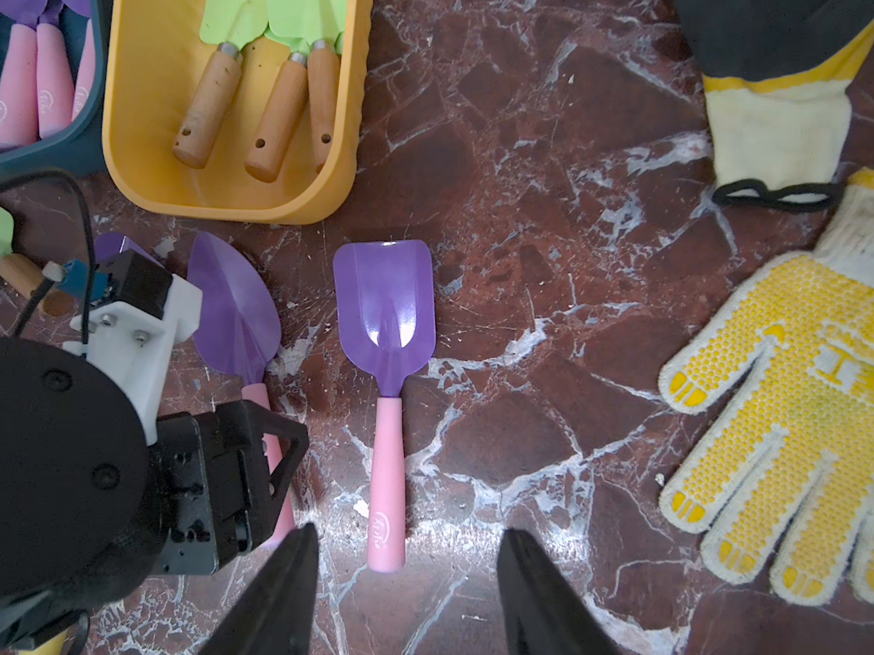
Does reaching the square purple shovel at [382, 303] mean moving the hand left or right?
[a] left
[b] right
[a] left
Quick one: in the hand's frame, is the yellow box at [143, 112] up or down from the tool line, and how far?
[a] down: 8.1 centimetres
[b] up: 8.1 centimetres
[b] up: 8.1 centimetres
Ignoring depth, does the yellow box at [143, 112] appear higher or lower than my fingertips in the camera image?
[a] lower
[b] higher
[b] higher
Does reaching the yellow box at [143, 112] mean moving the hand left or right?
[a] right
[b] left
[b] left
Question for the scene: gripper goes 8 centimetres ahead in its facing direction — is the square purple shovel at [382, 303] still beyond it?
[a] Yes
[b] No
[a] Yes
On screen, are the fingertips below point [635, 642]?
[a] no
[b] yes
[a] no
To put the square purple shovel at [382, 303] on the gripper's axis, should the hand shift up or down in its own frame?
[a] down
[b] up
[a] down
